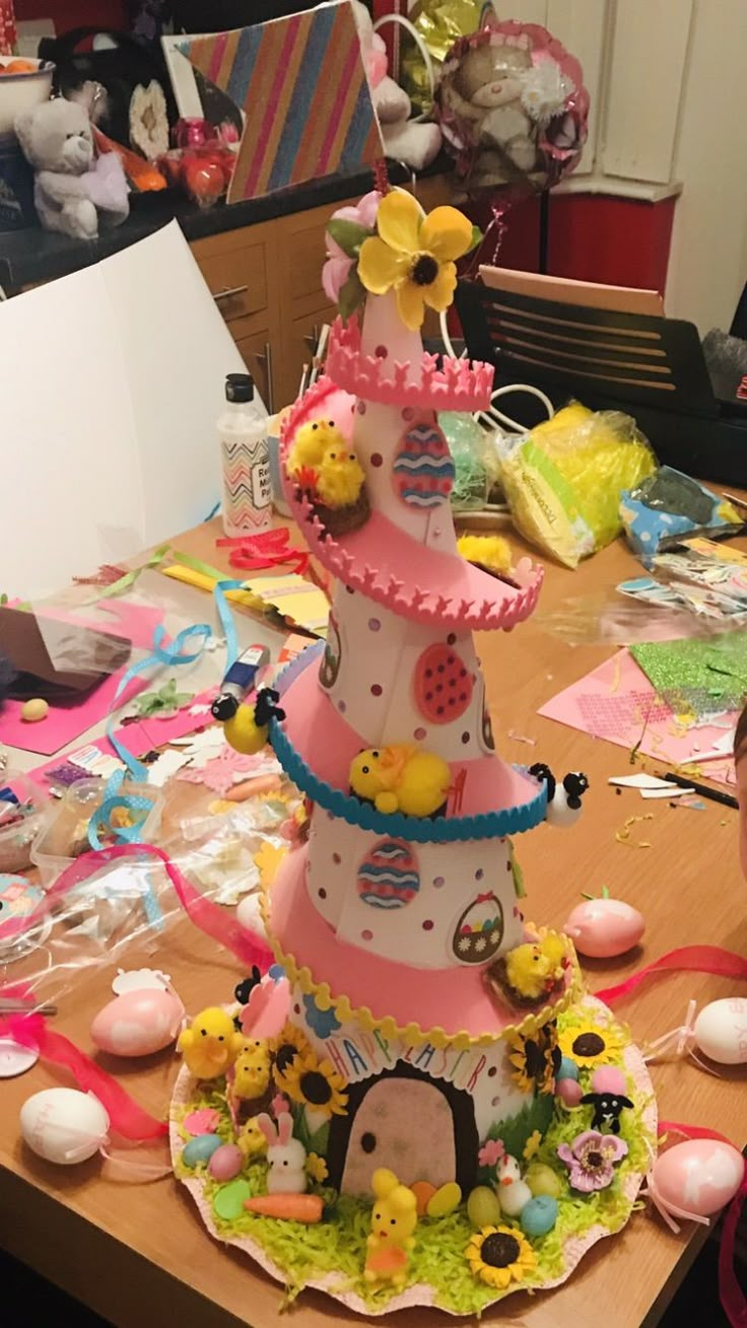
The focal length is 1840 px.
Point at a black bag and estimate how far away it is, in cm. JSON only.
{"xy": [110, 74], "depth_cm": 358.1}
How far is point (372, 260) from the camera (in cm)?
172.4
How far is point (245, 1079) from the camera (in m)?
1.931
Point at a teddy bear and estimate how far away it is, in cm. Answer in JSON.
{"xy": [71, 170], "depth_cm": 327.6}
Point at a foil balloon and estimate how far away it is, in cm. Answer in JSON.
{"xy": [512, 109], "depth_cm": 386.9}
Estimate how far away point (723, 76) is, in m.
4.148
